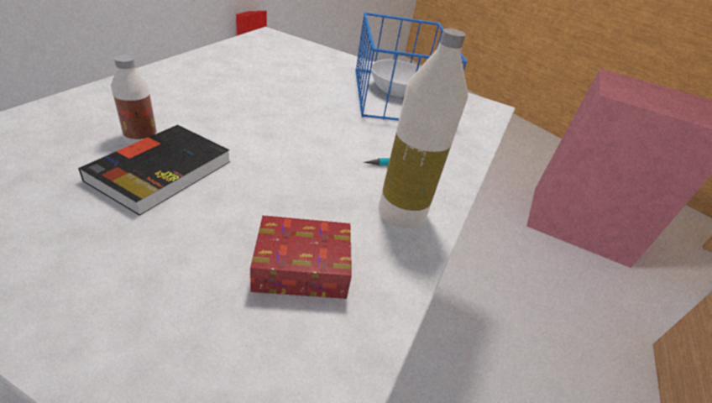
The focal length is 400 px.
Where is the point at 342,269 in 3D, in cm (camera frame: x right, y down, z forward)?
(-1.8, 9.0, 52.7)

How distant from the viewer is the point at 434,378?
57.78 inches

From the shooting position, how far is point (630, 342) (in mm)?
1725

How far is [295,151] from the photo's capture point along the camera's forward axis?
2.680 feet

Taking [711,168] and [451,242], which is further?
[711,168]

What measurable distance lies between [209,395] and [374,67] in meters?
0.921

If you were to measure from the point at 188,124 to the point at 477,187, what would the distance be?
609 millimetres

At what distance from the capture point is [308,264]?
526 mm

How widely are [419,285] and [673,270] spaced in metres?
2.239

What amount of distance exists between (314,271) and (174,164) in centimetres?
33.8

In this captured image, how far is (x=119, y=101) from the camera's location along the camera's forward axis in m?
0.696

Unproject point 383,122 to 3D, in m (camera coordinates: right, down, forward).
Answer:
(0.066, -0.189, 0.970)

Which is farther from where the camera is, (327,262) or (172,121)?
(172,121)

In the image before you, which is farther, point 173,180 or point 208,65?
point 208,65

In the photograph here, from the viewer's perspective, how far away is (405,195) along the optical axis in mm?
642

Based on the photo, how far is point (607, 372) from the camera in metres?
1.595

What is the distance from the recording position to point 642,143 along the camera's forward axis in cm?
178.0
